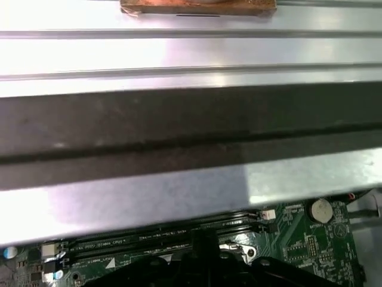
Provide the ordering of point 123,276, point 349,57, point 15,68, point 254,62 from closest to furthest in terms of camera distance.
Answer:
point 123,276
point 15,68
point 254,62
point 349,57

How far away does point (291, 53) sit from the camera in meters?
0.25

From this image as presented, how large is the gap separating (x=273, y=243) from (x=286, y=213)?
2.8 cm

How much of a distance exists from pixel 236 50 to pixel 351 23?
0.15 meters

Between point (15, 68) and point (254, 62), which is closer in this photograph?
point (15, 68)

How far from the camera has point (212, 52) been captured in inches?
9.15

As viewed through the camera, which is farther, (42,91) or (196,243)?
(42,91)

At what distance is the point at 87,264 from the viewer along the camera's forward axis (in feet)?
0.53

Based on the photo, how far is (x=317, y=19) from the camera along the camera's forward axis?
0.862 feet

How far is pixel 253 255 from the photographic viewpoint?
18.4 cm

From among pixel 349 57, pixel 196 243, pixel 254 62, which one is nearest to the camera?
pixel 196 243

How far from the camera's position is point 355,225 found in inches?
8.82

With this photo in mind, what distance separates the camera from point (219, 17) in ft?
0.79

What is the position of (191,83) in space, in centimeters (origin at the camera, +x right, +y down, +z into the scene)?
(0.0, -6.0, 22.3)

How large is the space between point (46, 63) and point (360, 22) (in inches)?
13.26

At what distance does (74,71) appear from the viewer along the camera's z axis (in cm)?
20.5

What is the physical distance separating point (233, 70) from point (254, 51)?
1.32 inches

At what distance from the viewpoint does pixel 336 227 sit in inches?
7.96

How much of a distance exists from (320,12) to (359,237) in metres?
0.24

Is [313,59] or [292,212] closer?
[292,212]

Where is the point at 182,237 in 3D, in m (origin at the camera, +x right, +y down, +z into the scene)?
(-0.006, 0.066, 0.174)

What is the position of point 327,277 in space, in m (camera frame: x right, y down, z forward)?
(0.113, 0.108, 0.193)

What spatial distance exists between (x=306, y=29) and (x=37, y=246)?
32.0cm
